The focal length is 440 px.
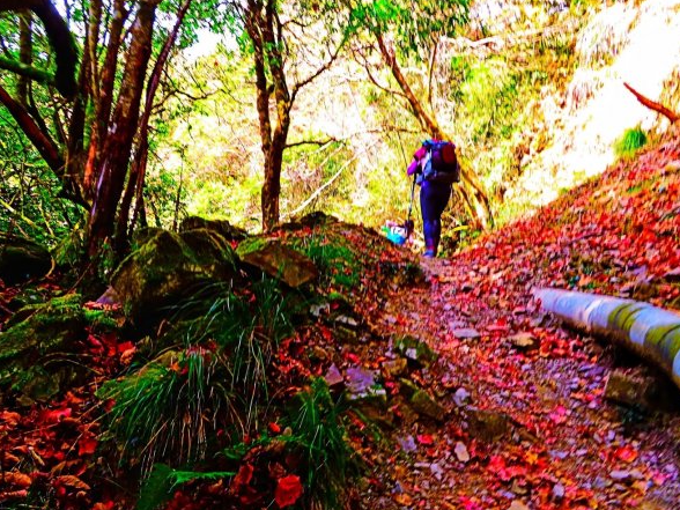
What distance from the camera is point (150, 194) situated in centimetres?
865

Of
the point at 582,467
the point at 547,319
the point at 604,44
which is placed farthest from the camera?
the point at 604,44

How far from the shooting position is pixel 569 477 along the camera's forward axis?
3.14 metres

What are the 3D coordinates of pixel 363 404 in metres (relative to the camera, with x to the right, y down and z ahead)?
(0.19, 1.17, 3.47)

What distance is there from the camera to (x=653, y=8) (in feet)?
36.9

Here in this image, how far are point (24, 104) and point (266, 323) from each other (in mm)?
4884

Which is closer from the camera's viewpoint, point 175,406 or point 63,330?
point 175,406

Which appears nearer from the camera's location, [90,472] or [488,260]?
[90,472]

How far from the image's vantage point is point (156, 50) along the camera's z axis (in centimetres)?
895

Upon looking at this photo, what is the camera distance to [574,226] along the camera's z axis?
24.8ft

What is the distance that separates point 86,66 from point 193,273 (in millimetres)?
3374

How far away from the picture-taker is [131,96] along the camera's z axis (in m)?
4.11

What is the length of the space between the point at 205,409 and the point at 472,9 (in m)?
14.6

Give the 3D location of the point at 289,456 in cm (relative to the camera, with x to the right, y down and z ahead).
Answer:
(-30, 120, 264)

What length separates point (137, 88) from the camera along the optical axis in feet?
13.6

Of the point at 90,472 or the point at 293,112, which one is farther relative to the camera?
the point at 293,112

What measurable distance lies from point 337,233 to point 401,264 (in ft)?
4.50

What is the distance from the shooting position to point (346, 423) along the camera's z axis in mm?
3231

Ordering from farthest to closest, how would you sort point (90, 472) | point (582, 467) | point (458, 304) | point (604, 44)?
point (604, 44), point (458, 304), point (582, 467), point (90, 472)

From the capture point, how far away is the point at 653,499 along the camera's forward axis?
2.83m

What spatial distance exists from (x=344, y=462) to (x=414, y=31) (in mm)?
8575

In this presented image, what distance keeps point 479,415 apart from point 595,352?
5.50 feet

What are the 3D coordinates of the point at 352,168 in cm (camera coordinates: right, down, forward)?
(48, -340, 1744)
